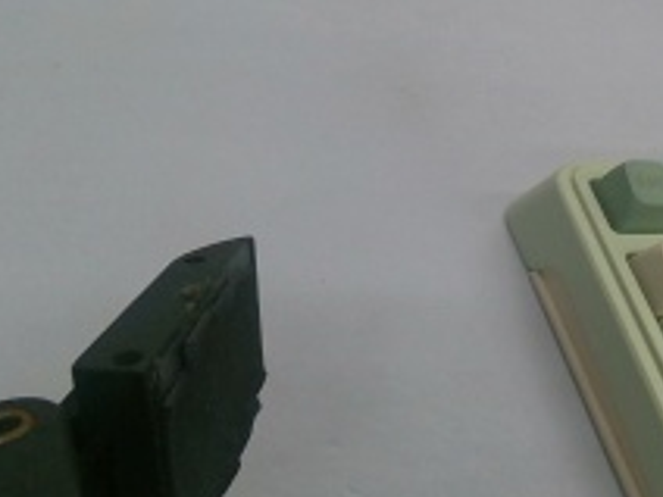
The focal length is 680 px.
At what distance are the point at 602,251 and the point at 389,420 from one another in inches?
2.73

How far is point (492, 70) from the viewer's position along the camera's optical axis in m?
0.28

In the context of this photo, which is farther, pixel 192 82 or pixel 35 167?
pixel 192 82

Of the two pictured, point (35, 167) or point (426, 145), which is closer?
point (35, 167)

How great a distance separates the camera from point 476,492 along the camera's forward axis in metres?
0.15

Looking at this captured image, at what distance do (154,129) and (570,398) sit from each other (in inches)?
6.01

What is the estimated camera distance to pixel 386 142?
237mm

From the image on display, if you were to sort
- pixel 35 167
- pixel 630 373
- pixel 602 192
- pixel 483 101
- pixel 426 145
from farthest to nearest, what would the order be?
1. pixel 483 101
2. pixel 426 145
3. pixel 35 167
4. pixel 602 192
5. pixel 630 373

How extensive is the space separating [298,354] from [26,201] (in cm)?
8.9

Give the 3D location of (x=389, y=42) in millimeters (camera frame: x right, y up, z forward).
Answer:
(25, 86, 285)

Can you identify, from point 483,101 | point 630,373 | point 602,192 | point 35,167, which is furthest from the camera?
point 483,101

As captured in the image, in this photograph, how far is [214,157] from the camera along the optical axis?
0.22 m

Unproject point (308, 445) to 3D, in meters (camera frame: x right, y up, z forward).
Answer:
(-0.005, -0.044, 0.153)

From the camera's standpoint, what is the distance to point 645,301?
6.15 inches

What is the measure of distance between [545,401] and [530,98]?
145 millimetres

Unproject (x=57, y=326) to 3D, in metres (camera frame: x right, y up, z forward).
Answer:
(-0.065, -0.019, 0.171)

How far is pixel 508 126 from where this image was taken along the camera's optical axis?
0.829ft

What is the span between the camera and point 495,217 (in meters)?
0.22

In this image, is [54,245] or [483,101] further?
[483,101]

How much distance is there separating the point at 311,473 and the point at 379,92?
0.512 ft

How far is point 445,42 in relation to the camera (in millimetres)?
291

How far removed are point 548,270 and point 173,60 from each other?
0.16 meters

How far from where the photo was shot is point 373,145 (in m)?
0.23
